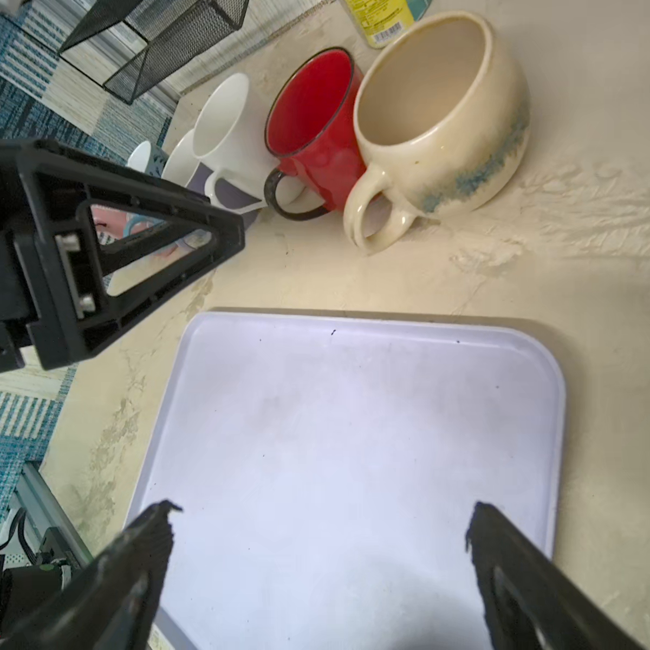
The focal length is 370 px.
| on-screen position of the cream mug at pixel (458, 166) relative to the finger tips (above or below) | above |
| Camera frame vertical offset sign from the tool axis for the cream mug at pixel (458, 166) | up |
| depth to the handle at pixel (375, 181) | 8.8 in |
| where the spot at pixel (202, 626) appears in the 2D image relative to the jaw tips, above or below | below |
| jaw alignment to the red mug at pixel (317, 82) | 0.1 in right / 4.6 in up |
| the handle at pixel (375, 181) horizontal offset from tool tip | 1.4 in right |
